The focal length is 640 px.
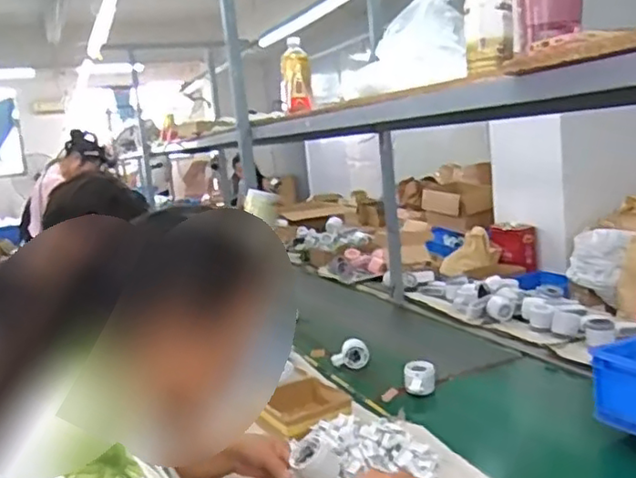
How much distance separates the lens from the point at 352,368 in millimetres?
1503

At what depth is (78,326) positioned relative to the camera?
0.749m

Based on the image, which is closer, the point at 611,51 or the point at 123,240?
the point at 611,51

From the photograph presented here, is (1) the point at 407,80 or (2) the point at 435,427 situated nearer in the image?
(1) the point at 407,80

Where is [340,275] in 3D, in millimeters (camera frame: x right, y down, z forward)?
(84, 139, 2433)

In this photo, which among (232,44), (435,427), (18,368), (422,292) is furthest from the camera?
(422,292)

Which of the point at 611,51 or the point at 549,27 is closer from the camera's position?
the point at 611,51

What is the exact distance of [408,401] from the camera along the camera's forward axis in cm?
127.7

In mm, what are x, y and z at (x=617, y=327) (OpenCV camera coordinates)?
(685, 201, 1473)

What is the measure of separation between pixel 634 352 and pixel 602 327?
0.397 m

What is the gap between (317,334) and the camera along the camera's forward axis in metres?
1.722

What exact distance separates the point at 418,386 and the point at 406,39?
661 millimetres

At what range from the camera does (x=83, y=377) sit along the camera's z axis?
766 millimetres

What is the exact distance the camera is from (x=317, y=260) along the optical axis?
8.539 feet

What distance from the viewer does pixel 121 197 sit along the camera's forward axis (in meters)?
1.589

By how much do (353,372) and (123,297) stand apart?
80.3cm

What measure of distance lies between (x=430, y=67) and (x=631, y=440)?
70.5cm

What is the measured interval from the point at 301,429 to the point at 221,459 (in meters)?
0.207

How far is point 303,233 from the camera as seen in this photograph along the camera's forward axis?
116.25 inches

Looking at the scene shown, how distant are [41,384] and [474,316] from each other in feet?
4.094

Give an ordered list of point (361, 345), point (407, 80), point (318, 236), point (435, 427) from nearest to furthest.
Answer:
1. point (407, 80)
2. point (435, 427)
3. point (361, 345)
4. point (318, 236)

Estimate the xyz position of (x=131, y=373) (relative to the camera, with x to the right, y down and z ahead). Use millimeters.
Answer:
(-213, 154, 739)

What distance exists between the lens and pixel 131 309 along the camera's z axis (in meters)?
0.803
